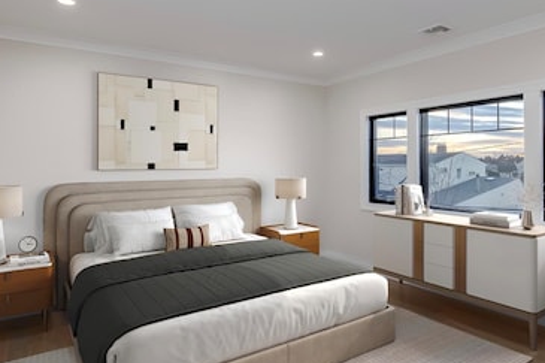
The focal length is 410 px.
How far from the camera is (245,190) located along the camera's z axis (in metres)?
4.94

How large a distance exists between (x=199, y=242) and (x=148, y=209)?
70 centimetres

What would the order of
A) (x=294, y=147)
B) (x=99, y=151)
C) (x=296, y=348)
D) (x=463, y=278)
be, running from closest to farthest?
(x=296, y=348) → (x=463, y=278) → (x=99, y=151) → (x=294, y=147)

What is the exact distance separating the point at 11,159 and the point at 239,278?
96.0 inches

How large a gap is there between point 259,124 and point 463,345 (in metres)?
3.28

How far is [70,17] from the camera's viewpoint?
340 cm

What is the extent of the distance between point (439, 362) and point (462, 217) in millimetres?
1642

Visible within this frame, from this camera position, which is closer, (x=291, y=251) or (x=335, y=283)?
(x=335, y=283)

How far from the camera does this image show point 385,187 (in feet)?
16.6

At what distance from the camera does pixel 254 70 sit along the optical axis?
16.5ft

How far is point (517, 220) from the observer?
11.2 feet

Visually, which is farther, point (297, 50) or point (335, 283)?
point (297, 50)

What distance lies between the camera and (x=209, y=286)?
2.71 meters

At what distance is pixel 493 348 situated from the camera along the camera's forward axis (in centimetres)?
297

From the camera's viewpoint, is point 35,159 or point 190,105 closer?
point 35,159

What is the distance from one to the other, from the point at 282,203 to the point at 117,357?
11.3ft

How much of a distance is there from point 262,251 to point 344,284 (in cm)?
89

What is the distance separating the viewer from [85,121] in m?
4.10

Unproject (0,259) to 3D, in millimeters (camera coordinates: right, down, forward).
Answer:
(-2124, 602, 3403)

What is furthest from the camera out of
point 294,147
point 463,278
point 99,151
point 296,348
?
point 294,147

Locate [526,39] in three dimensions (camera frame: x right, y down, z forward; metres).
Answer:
(2.18, -1.22, 3.32)

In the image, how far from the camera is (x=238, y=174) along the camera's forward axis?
4995 mm

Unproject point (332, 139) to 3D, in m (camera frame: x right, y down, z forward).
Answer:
(0.84, -0.59, 5.62)
